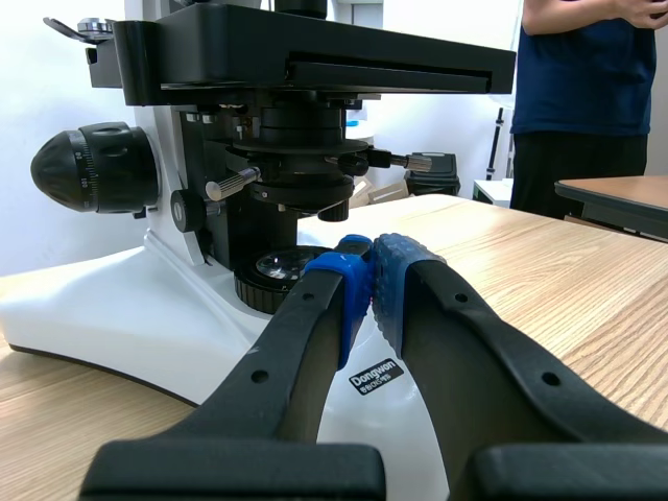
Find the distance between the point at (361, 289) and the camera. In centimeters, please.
11.9 cm

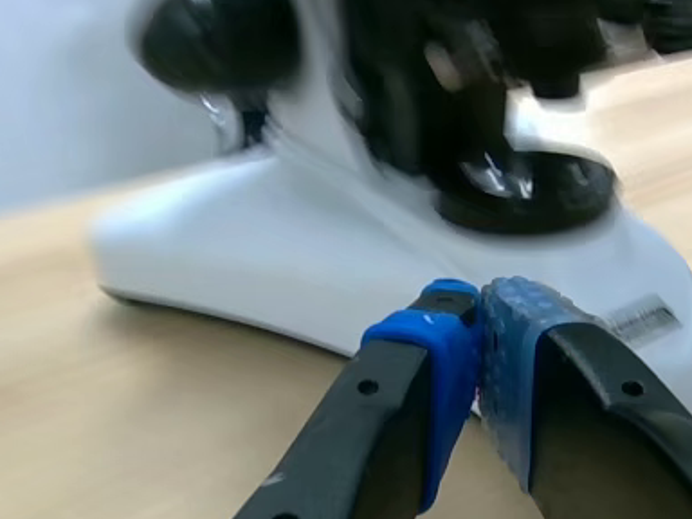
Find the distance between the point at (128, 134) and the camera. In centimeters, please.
136.6 cm

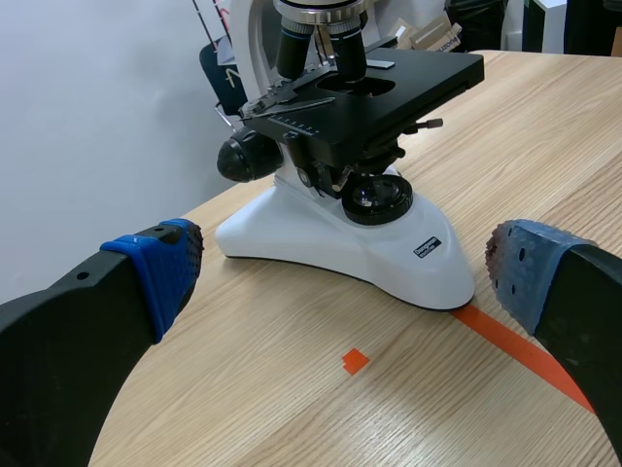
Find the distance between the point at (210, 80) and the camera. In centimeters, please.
126.6 cm

